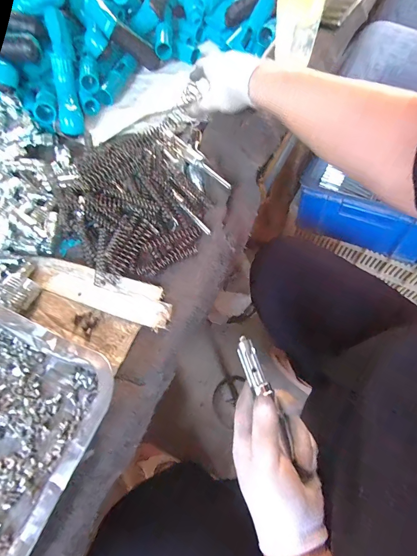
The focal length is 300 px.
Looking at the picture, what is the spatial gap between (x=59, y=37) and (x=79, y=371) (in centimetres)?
55.8

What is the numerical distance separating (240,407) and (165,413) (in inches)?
23.27

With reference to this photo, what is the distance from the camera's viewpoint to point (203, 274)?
1.112 ft

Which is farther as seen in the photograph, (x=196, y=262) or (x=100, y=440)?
(x=196, y=262)

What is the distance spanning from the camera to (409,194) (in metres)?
0.30

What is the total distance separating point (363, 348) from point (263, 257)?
0.27m

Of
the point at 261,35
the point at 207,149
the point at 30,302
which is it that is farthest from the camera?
the point at 261,35

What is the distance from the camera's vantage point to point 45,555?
0.745 ft

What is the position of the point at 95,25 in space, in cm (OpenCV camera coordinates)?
(-19.9, -44.3, 51.4)

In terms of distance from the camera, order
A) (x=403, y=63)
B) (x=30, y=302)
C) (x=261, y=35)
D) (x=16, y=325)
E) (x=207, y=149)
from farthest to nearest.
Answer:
(x=403, y=63)
(x=261, y=35)
(x=207, y=149)
(x=30, y=302)
(x=16, y=325)

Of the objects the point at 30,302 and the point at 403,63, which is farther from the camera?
the point at 403,63

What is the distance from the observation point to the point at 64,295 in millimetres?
337

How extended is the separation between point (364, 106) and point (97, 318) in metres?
0.36

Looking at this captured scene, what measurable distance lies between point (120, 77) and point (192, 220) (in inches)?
15.15

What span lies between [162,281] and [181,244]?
5.1 centimetres

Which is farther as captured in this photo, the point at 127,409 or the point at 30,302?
the point at 30,302

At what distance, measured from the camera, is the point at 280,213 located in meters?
0.85

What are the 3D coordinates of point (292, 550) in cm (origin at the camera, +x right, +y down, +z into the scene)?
(6.7, 21.8, 23.8)

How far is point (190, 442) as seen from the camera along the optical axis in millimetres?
791

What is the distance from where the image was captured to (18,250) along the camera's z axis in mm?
357

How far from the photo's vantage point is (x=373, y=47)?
2.801 feet

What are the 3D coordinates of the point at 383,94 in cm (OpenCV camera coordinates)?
(17.5, -18.4, 29.4)

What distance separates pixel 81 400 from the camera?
269mm
